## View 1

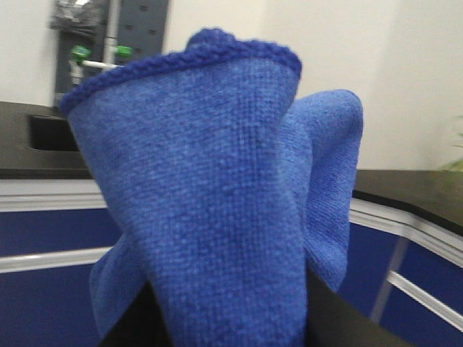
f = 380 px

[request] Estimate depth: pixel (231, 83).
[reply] 8.6 centimeters
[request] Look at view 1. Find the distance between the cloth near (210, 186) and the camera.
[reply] 8.0 centimeters
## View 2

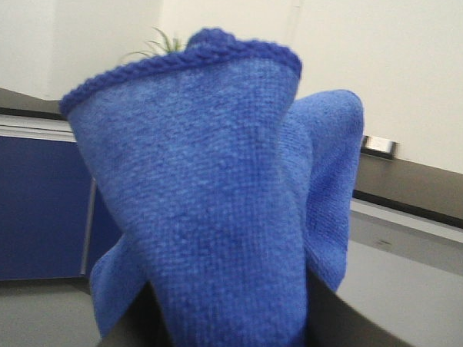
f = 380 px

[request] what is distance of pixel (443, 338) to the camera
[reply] 142.9 centimeters
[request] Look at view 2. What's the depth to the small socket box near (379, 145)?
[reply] 174.5 centimeters
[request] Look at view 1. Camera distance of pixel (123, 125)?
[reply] 8.7 centimeters
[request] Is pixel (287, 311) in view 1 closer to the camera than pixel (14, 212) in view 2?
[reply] yep
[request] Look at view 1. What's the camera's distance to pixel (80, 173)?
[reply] 84.6 centimeters
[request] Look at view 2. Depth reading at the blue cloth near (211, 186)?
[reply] 8.0 centimeters
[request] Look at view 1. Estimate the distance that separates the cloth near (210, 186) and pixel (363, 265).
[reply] 119.6 centimeters
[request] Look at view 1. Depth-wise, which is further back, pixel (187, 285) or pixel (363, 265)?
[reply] pixel (363, 265)
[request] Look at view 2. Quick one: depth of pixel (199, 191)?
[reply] 8.0 centimeters
